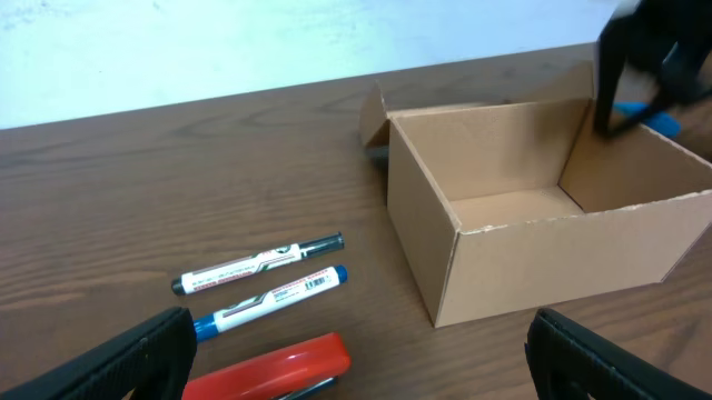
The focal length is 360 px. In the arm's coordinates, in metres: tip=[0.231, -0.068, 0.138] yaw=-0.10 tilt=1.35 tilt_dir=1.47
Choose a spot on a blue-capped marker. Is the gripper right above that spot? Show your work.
Blue-capped marker: pixel (315, 283)
Where the gripper would land: below the image
Offset right in the image ≈ -0.033 m
Offset up in the image ≈ 0.122 m
Image right, in the arm's axes = (cos(yaw), sin(yaw)) = (cos(-0.10), sin(-0.10)) = (0.995, -0.100)
Image up, in the arm's axes = (-sin(yaw), cos(yaw)) = (0.100, 0.995)
Move = offset right × image right + offset up × image up = -0.033 × (0.995, -0.100) + 0.122 × (0.100, 0.995) = (-0.021, 0.125) m
Goal = tip + move = (0.231, -0.068) + (-0.021, 0.125) = (0.210, 0.057) m
Distance to move = √((-0.021)² + 0.125²) = 0.127 m
Lined up (within 0.02 m)? 0.127 ≥ 0.02, so no
